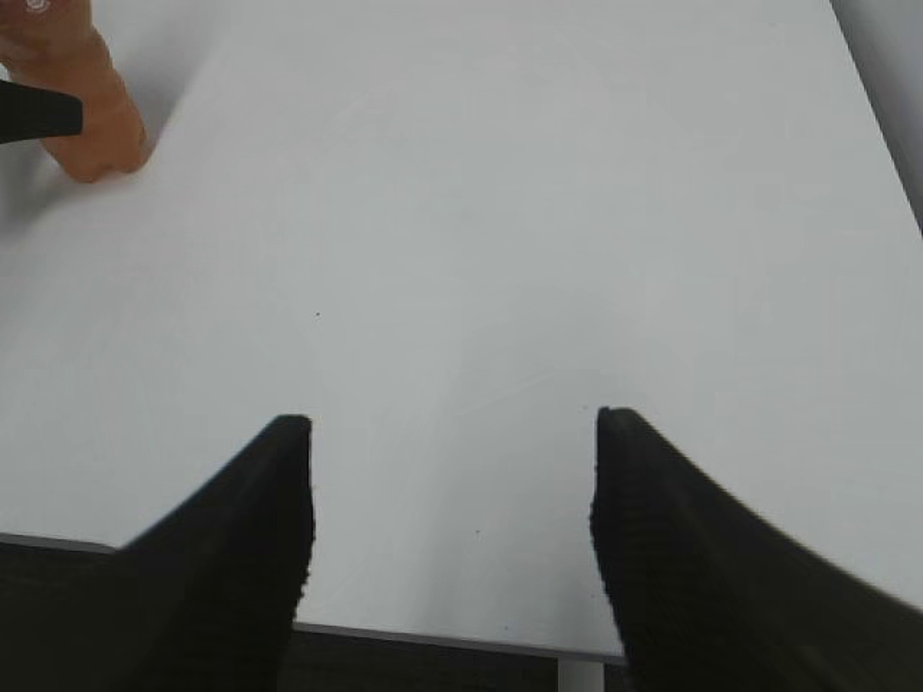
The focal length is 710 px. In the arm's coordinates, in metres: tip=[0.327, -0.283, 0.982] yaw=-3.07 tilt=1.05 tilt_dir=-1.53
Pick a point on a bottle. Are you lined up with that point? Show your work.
Bottle: at (87, 116)
Spot straight below the gripper: (422, 681)
Gap right in the picture ≈ -0.203 m
Gap up in the picture ≈ 0.297 m
Picture right, in the arm's axes = (cos(yaw), sin(yaw)) = (cos(-3.07), sin(-3.07)) = (-0.997, -0.072)
Picture up, in the arm's axes = (-sin(yaw), cos(yaw)) = (0.072, -0.997)
Move = gap right × picture right + gap up × picture up = -0.203 × (-0.997, -0.072) + 0.297 × (0.072, -0.997) = (0.224, -0.281) m
Target = tip + move = (0.327, -0.283) + (0.224, -0.281) = (0.551, -0.564) m
Length of the move = √(0.224² + (-0.281)²) = 0.359 m
Lined up (within 0.02 m)? 0.359 ≥ 0.02, so no
